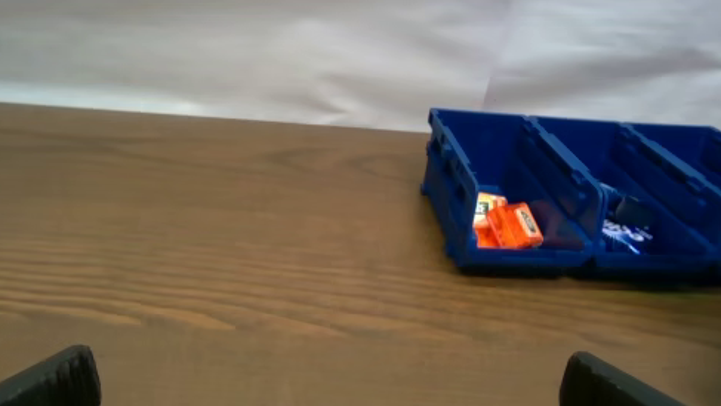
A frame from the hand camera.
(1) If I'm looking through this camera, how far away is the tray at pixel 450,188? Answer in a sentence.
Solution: From where the picture was taken, the tray at pixel 450,188 is about 41.3 centimeters away.
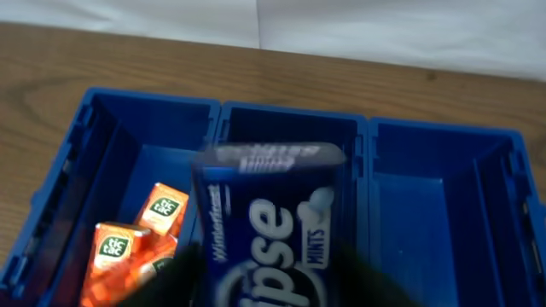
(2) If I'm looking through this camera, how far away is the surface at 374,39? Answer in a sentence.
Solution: From where the picture was taken, the surface at 374,39 is about 28.2 centimeters away.
